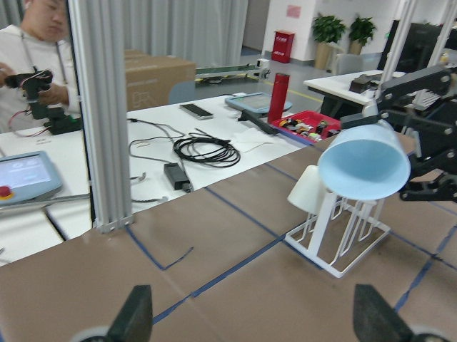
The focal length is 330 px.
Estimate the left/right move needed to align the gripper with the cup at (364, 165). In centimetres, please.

The lateral move that lines the hand up with the cup at (364, 165) is 14.7 centimetres right.

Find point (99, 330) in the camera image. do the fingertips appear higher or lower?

The fingertips are higher in the camera image.

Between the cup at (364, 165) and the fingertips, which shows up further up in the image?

In the image, the cup at (364, 165) appears further up.

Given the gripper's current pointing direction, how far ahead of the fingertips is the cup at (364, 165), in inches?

To be level with the cup at (364, 165), the gripper must still advance 9.7 inches.

